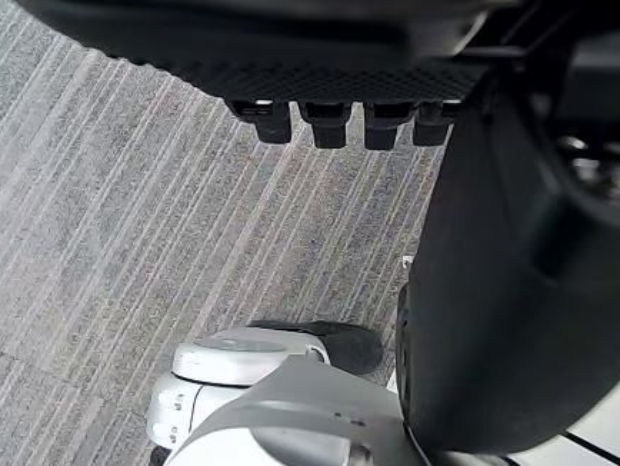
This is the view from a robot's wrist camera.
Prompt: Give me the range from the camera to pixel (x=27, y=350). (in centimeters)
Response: It's roughly 60.8 centimeters from the lens.

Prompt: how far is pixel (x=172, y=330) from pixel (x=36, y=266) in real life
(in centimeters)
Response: They're about 20.3 centimeters apart.

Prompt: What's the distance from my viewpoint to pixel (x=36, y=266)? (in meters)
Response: Pixel (x=36, y=266) sits about 0.616 meters away.

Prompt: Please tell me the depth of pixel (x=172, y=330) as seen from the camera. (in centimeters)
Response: It's 60.9 centimeters away.

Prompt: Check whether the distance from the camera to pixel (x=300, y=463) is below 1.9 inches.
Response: no

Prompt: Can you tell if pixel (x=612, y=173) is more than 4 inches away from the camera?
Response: no

